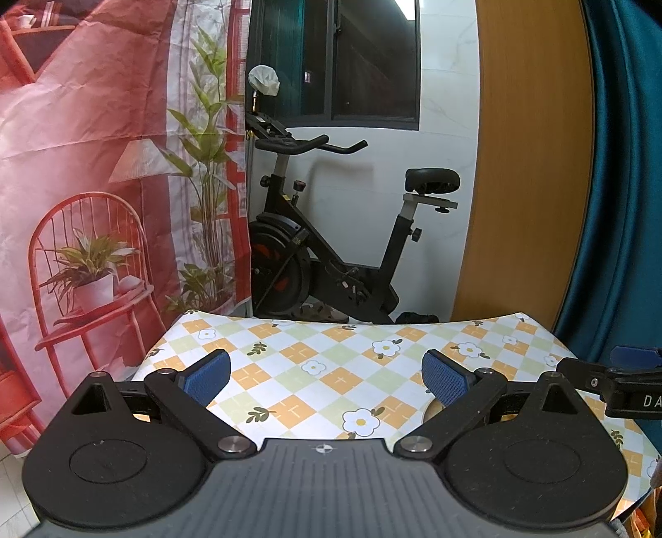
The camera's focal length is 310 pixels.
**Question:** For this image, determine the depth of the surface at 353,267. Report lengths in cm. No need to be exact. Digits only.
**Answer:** 124

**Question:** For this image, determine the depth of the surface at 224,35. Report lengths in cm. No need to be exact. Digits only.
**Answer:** 87

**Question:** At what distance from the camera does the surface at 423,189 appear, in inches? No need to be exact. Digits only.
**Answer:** 40

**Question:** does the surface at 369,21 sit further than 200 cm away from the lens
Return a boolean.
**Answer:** false

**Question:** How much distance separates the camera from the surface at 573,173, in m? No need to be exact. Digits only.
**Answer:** 0.54

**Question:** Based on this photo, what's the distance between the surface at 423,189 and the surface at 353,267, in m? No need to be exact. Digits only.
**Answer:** 0.42

